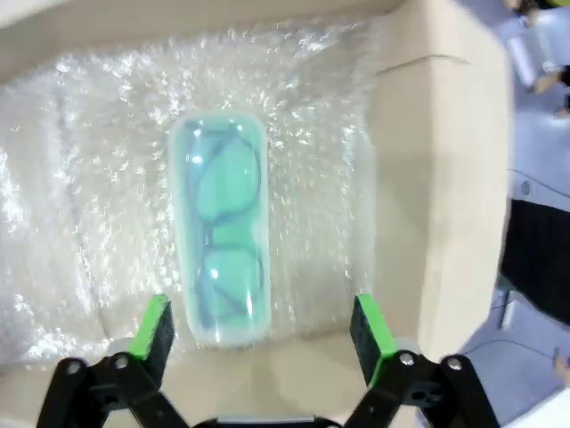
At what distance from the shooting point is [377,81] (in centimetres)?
18.7

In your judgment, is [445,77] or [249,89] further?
[249,89]

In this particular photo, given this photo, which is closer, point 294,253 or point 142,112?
point 142,112

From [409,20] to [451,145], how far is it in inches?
2.84

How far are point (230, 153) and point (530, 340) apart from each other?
8.010 ft

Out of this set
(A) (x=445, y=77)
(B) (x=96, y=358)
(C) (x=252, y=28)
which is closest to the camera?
(A) (x=445, y=77)

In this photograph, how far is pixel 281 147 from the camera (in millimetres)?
213

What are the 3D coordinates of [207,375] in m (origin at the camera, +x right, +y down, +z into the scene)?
(-0.058, 0.115, 0.215)

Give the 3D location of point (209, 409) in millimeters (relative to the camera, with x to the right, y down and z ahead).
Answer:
(-50, 127, 185)

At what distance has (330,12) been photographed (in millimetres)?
162

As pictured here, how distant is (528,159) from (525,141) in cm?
9.7

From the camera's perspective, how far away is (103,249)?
0.21 metres

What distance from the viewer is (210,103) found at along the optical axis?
0.636 feet

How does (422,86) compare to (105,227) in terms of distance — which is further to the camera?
(105,227)

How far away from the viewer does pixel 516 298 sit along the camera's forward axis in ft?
4.83

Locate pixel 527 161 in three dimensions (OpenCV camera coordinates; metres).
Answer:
(1.244, -0.297, 1.304)

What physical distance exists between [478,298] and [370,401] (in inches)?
7.19

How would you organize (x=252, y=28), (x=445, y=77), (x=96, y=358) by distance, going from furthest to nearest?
(x=96, y=358) → (x=252, y=28) → (x=445, y=77)

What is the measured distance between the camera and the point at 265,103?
7.96 inches

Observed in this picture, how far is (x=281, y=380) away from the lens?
210 millimetres

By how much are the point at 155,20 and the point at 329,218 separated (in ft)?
0.57

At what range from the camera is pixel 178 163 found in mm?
186

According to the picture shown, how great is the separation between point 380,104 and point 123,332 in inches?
10.03
